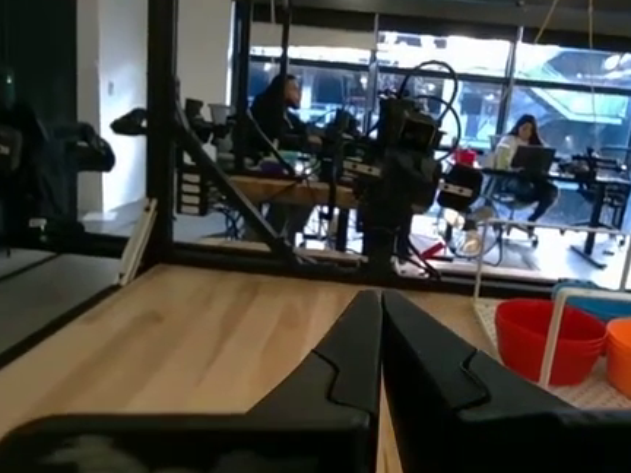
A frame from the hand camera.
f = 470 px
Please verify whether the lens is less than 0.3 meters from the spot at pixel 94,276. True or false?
False.
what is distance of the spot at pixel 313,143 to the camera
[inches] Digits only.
74.5
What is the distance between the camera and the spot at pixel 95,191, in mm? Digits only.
3820
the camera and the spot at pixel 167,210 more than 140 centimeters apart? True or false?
False.
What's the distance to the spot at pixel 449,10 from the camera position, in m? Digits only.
4.436
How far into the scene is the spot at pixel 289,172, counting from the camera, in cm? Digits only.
189.9
